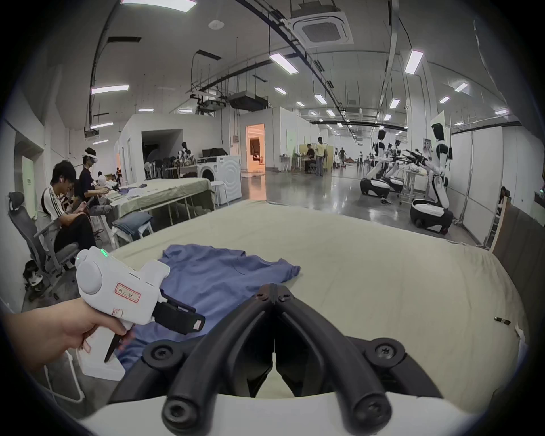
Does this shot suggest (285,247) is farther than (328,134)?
No

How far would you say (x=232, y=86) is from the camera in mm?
5838

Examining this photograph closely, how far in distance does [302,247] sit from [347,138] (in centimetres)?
759.6

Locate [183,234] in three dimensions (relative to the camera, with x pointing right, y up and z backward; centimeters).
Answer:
(-44.8, -7.9, -73.6)

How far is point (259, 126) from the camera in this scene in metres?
7.042

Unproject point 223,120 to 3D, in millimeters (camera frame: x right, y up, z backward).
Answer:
(-2397, 4829, -6786)

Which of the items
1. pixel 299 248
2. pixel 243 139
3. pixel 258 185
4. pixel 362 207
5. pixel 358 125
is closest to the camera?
pixel 299 248

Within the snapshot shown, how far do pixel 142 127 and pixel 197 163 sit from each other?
4.482 metres

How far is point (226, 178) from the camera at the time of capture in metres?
2.682

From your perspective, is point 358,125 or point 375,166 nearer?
point 375,166

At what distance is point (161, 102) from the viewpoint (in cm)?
444.9

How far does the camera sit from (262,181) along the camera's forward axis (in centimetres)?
507.4

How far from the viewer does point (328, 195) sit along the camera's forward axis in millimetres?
3379

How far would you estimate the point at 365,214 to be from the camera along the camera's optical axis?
89.99 inches

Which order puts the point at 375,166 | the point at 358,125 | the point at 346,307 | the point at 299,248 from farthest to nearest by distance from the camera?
the point at 358,125 → the point at 375,166 → the point at 299,248 → the point at 346,307

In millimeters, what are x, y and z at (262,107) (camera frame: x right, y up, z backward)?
(-461, 5179, -6424)

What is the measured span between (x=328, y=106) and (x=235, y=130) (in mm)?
4839

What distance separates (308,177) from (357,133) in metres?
3.558

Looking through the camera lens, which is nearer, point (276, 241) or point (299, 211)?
point (276, 241)

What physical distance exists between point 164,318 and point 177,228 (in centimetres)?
70.5

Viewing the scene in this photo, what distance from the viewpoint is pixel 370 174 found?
320.9 centimetres

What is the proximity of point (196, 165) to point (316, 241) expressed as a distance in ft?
8.969

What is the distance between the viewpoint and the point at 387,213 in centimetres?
226.8
